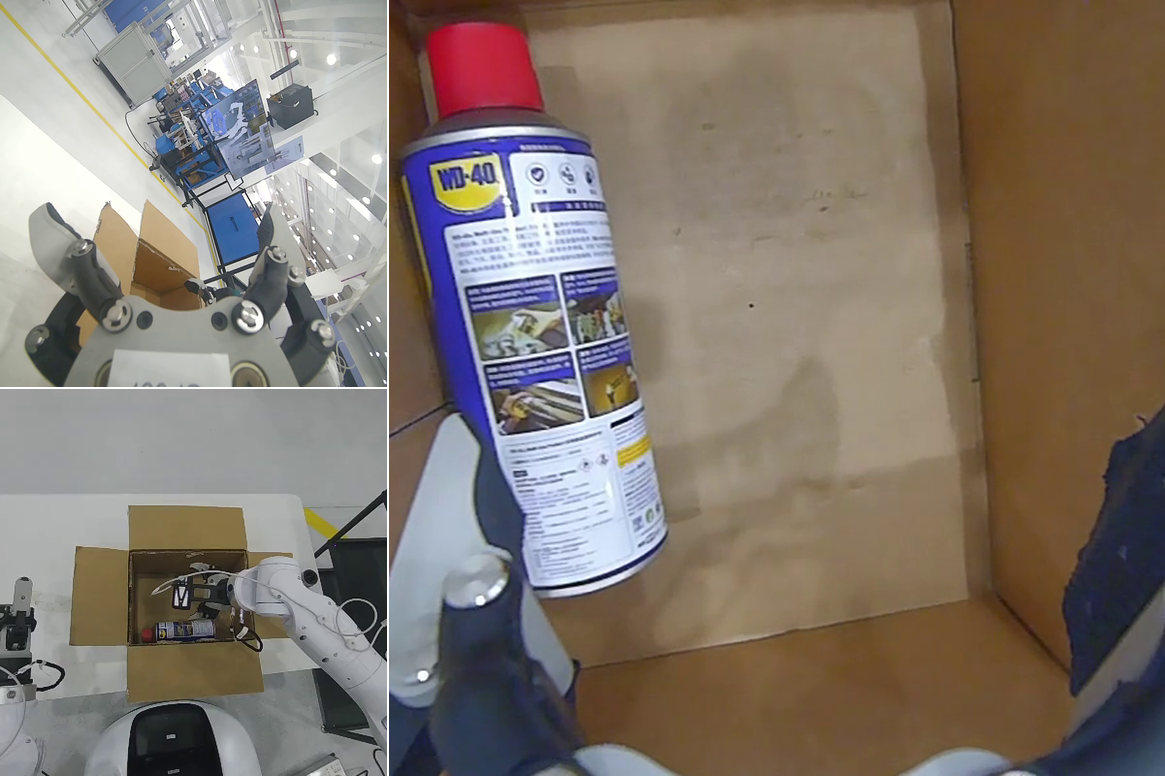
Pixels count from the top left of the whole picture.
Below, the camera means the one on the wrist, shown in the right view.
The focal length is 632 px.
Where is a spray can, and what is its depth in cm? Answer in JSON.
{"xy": [543, 333], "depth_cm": 20.2}
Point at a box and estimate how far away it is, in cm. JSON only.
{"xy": [1113, 48], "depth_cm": 17.2}
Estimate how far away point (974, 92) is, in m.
0.256
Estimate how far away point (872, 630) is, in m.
0.300
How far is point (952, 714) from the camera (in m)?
0.239
